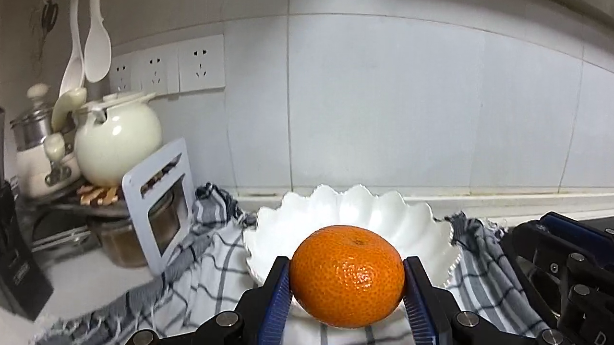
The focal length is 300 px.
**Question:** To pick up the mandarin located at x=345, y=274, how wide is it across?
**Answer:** 42mm

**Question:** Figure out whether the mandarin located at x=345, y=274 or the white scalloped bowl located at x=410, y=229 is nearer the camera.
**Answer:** the mandarin

